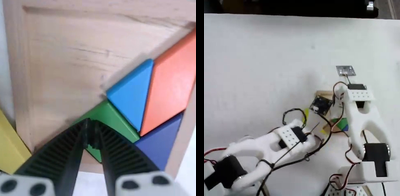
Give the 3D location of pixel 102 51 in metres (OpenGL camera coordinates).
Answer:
(0.003, 0.028, -0.110)

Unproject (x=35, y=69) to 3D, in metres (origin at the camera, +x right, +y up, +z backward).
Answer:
(-0.039, 0.018, -0.116)

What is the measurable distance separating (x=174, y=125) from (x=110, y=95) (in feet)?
0.16

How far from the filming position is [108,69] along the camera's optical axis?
11.5cm

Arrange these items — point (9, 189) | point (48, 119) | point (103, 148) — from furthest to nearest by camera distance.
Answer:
point (48, 119) > point (103, 148) > point (9, 189)

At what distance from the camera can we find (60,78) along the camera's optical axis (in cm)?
11.8

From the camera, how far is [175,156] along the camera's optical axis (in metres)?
0.13

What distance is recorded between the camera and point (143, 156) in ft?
0.30

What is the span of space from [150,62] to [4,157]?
0.12 meters

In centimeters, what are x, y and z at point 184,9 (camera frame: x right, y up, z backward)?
(4.5, 4.6, -9.6)

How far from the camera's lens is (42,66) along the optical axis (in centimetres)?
11.5

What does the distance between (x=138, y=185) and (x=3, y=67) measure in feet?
0.33

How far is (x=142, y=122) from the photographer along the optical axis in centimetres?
12.2

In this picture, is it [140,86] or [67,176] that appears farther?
[140,86]

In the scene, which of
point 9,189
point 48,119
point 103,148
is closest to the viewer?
point 9,189

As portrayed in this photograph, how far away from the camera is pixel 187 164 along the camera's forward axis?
145mm

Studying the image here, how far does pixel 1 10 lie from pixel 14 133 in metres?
0.08

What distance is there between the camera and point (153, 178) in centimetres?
7.6

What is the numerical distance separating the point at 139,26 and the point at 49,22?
5.1 centimetres

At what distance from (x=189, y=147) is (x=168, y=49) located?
0.253 ft

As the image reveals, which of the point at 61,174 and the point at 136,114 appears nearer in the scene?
the point at 61,174

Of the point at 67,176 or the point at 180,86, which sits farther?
the point at 180,86

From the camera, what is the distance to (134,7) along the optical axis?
95mm
